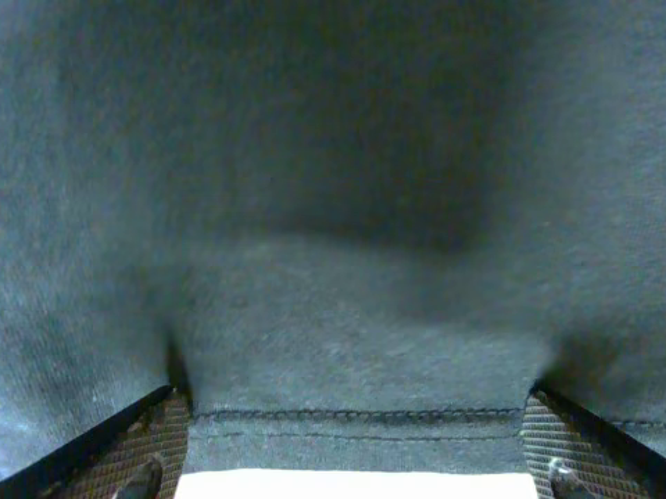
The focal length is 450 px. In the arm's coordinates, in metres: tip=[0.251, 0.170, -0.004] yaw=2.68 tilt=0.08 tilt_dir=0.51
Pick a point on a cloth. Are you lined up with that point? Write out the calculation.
Cloth: at (425, 201)
Spot straight below the gripper: (355, 395)
Error right in the picture ≈ 0.012 m
Error up in the picture ≈ 0.046 m
Picture right, in the arm's axes = (cos(yaw), sin(yaw)) = (cos(2.68), sin(2.68)) = (-0.895, 0.445)
Picture up, in the arm's axes = (-sin(yaw), cos(yaw)) = (-0.445, -0.895)
Move = error right * picture right + error up * picture up = 0.012 * (-0.895, 0.445) + 0.046 * (-0.445, -0.895) = (-0.031, -0.036) m
Target = tip + move = (0.251, 0.170) + (-0.031, -0.036) = (0.220, 0.134) m
Distance to move = sqrt((-0.031)^2 + (-0.036)^2) = 0.048 m
Lined up (within 0.02 m)? 0.048 >= 0.02, so no
